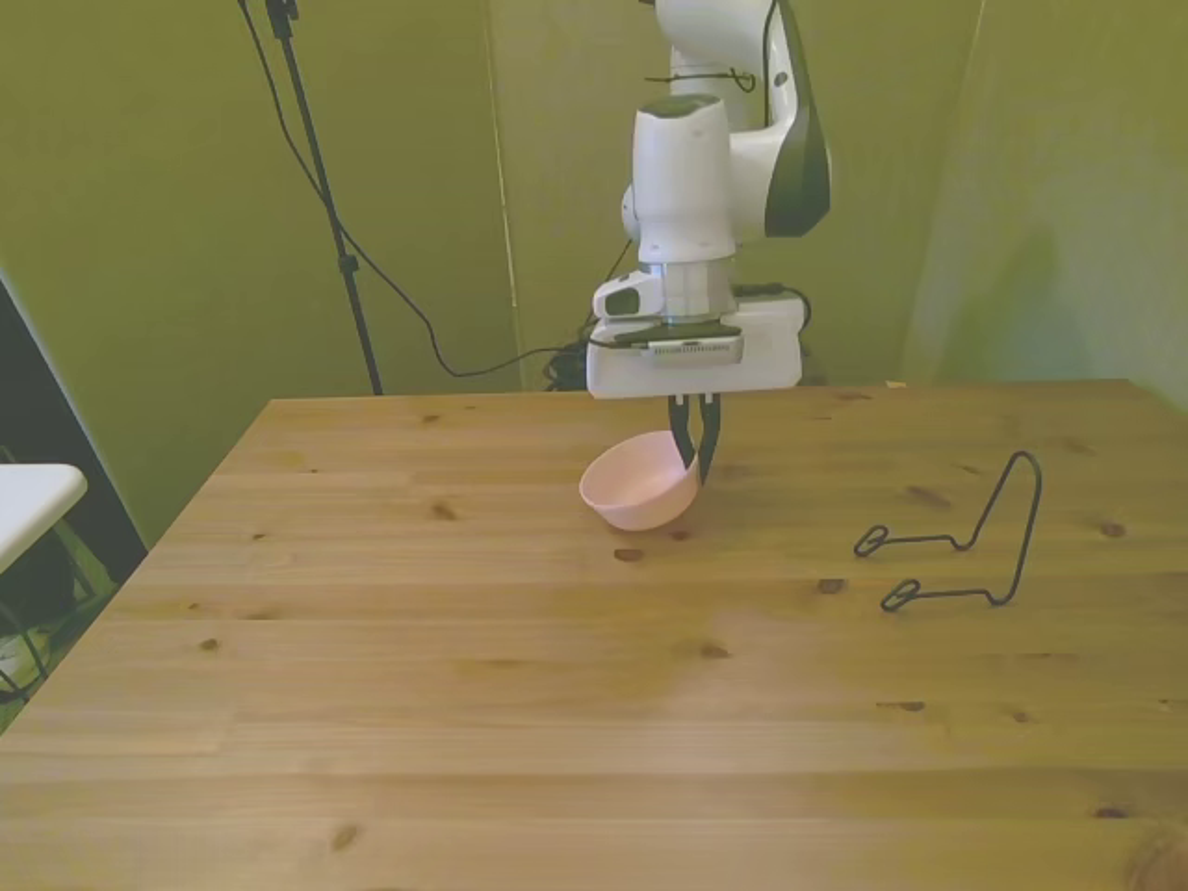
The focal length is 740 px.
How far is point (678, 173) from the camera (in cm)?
59.3
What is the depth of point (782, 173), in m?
0.648
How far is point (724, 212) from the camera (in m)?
0.619
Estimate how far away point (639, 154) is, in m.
0.606
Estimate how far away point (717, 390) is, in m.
0.689
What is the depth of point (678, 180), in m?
0.595
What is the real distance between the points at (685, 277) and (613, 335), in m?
0.088
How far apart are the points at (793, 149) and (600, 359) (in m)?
0.250
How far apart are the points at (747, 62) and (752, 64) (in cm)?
0.8
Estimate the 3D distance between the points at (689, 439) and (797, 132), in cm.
29.1
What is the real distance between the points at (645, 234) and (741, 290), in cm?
10.1
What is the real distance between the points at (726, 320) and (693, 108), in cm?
17.6
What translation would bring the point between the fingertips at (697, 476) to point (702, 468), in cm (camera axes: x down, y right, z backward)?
-0.8, 0.3, 1.6
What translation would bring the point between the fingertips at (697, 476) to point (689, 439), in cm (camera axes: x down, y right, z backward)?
-3.7, -1.1, 2.6
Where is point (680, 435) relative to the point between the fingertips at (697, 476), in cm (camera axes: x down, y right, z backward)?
-4.0, -2.0, 2.6
